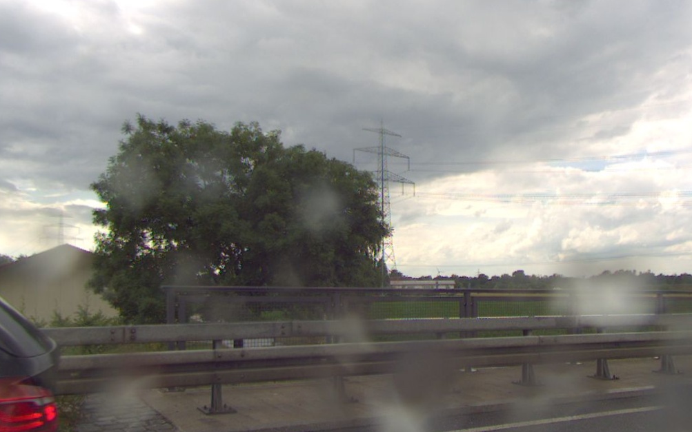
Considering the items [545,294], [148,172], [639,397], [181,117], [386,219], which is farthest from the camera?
[181,117]

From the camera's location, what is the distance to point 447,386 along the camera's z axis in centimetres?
765

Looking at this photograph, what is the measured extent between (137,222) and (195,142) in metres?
5.27

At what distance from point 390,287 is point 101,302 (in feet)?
21.0

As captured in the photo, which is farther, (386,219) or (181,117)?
(181,117)

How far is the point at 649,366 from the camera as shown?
938 centimetres

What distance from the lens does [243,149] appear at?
91.1 feet

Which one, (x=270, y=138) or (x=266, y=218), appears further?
(x=270, y=138)

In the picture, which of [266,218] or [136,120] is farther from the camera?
[136,120]

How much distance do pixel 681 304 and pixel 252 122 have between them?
21.1 meters

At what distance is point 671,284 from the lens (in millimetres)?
11205

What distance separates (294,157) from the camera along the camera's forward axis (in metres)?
28.5

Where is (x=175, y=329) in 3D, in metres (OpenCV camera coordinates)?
(-0.63, 0.41, 2.51)

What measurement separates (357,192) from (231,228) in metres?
5.20

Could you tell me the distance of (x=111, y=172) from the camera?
2844 cm

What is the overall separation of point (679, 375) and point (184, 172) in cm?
2135

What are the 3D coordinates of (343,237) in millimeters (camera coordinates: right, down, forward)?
(-112, 830, 26985)

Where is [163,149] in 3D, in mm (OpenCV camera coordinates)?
(-7090, -2488, 26689)

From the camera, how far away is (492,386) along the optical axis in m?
7.77

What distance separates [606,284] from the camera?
10.6 metres

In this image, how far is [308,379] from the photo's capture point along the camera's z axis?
25.6 feet

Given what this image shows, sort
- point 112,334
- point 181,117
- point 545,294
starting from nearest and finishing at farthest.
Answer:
point 112,334 → point 545,294 → point 181,117

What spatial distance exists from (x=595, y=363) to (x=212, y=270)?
21.0m
